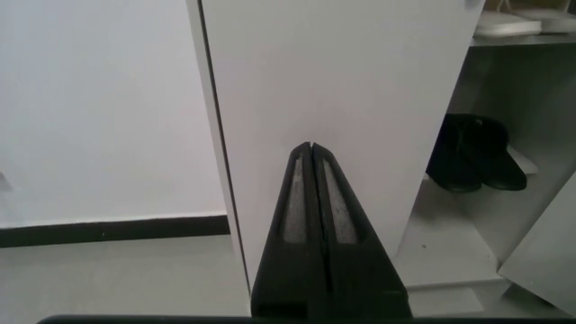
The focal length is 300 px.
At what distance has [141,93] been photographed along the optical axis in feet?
2.033

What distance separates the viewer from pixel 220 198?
0.807 metres

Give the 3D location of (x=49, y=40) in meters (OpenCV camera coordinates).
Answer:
(-0.446, -0.236, 0.551)

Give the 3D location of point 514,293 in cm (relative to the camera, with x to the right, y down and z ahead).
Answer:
(58.4, 32.6, 74.0)

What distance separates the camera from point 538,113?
52.2 centimetres

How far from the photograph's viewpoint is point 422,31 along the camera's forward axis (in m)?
0.291

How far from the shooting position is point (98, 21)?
537 mm

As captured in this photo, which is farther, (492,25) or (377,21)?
(492,25)

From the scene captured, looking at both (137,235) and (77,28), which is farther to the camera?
(137,235)

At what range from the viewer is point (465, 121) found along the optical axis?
0.577 metres

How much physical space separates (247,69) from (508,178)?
0.465 meters

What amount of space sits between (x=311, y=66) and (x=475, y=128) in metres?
0.437

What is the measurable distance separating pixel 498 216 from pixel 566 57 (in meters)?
0.326

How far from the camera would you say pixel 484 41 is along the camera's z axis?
1.192 ft

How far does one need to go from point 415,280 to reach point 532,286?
216 mm

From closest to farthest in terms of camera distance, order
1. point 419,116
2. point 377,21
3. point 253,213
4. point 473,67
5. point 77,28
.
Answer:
point 377,21 → point 419,116 → point 253,213 → point 77,28 → point 473,67

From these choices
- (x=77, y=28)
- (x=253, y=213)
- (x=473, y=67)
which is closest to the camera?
(x=253, y=213)

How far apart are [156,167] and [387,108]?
59.4cm

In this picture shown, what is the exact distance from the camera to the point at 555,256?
51.7cm

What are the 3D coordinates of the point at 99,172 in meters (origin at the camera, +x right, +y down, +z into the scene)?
(-0.465, 0.016, 0.731)

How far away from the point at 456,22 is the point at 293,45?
164mm

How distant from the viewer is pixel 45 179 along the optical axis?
0.733m

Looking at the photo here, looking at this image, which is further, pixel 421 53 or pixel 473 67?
pixel 473 67
